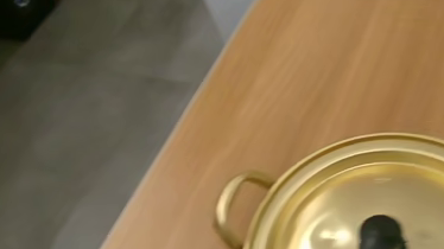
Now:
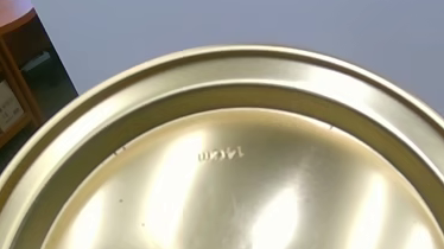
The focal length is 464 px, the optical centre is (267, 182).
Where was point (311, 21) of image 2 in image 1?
out of view
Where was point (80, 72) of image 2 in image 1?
out of view
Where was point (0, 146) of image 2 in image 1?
out of view
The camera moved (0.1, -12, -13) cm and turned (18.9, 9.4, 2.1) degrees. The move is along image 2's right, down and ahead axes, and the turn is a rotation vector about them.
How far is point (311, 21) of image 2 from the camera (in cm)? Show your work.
Same point in image 1: out of view, so can't triangulate
Depth ≈ 44.2 cm
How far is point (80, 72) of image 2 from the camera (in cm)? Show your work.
Same point in image 1: out of view, so can't triangulate
Depth ≈ 57.2 cm
